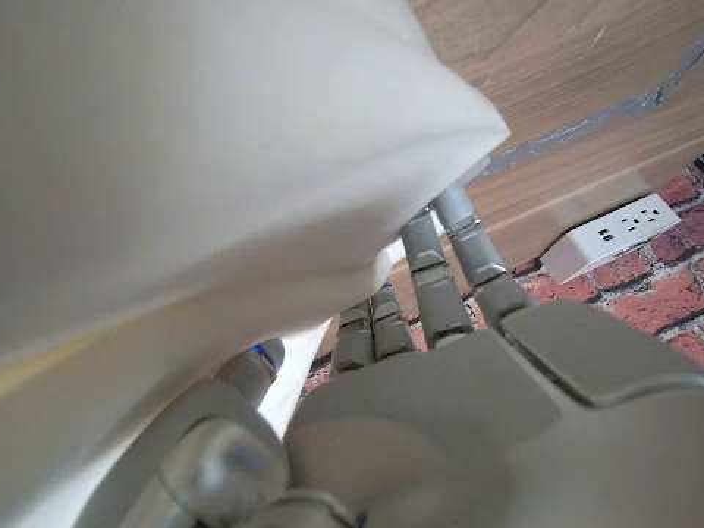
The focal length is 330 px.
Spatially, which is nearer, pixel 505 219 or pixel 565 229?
pixel 505 219

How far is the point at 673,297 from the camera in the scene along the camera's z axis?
1.537 ft

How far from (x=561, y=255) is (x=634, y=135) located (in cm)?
20.1

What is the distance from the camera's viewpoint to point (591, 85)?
0.181 metres

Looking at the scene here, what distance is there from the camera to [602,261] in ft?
1.424

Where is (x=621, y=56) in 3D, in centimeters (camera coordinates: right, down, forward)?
(13.5, -9.6, 17.0)

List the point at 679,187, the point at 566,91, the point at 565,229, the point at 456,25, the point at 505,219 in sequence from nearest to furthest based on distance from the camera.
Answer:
the point at 456,25, the point at 566,91, the point at 505,219, the point at 565,229, the point at 679,187

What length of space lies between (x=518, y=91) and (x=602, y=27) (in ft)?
0.123

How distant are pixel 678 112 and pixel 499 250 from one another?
164mm

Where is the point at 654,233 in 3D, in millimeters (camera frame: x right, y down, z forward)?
(386, -35, 427)

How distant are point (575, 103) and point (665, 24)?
0.139 feet

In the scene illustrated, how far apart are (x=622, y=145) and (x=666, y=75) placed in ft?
0.219

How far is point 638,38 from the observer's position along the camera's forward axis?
0.165m

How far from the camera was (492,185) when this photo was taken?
0.230 m

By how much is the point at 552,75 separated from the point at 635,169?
0.805 feet

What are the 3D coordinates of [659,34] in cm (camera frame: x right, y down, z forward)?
(15.3, -10.5, 16.9)

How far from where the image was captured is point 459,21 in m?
0.117

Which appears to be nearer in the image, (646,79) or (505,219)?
(646,79)

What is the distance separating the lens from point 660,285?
475 millimetres

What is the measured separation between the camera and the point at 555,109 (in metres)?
0.185

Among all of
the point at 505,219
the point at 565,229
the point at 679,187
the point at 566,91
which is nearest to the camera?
the point at 566,91

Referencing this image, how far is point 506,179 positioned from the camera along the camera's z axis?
23.1 cm
